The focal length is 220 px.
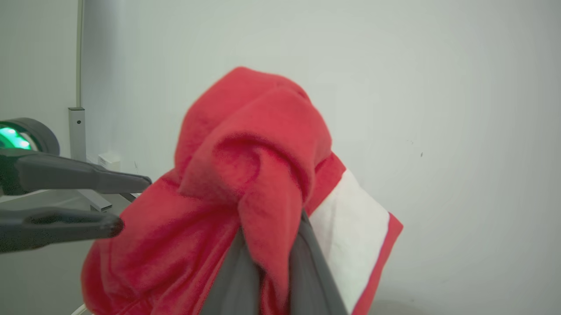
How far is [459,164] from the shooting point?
41.5cm

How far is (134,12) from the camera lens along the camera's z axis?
25.73 inches

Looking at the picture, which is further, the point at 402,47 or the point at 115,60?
the point at 115,60

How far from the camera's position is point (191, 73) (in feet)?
2.197

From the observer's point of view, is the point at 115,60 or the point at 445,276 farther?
the point at 115,60

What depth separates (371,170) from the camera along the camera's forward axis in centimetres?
49.4

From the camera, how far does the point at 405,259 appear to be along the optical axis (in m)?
0.501

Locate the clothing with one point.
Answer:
(254, 149)

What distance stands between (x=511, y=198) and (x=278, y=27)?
0.623 meters

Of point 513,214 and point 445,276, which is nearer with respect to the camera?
point 513,214

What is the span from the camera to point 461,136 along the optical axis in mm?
405

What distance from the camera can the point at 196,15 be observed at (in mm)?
619

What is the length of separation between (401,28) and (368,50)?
0.228 feet

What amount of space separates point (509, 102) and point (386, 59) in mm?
233

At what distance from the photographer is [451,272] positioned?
461 millimetres

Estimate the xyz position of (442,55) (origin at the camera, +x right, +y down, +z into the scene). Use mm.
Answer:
(307, -226, 389)

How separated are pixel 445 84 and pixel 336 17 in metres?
0.266

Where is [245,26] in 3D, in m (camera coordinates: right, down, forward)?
(-0.092, -0.394, 0.558)
